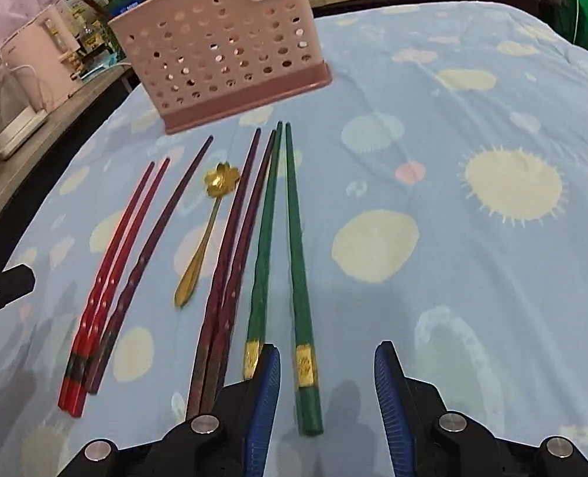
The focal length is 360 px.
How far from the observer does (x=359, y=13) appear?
1.686 ft

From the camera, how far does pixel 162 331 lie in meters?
0.19

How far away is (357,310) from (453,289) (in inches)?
1.81

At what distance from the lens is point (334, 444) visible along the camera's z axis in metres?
0.13

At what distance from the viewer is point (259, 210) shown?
9.25 inches

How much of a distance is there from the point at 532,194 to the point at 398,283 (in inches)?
3.84

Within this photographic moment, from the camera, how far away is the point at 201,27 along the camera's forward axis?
11.09 inches

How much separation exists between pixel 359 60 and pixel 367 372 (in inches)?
13.00

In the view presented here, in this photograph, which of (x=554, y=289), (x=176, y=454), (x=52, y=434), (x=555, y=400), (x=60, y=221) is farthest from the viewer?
(x=60, y=221)

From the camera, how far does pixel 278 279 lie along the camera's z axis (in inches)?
7.54

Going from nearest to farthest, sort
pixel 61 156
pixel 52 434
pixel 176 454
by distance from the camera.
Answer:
pixel 176 454, pixel 52 434, pixel 61 156

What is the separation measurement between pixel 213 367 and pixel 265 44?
0.28 metres

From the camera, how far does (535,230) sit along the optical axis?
0.521ft

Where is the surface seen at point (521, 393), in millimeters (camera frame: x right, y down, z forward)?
(89, 61, 113)

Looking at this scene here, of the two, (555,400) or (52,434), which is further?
(52,434)

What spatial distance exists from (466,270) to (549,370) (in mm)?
63

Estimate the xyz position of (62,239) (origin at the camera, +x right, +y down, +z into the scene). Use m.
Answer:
(-0.231, -0.003, 0.309)

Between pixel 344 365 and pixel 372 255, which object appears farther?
pixel 372 255

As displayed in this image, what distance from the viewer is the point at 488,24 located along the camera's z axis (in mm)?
371

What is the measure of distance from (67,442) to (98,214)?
0.697ft

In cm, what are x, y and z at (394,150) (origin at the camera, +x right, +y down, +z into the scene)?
(6.6, -6.0, 23.2)

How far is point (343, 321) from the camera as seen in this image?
0.534 feet

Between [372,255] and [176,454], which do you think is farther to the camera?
[372,255]
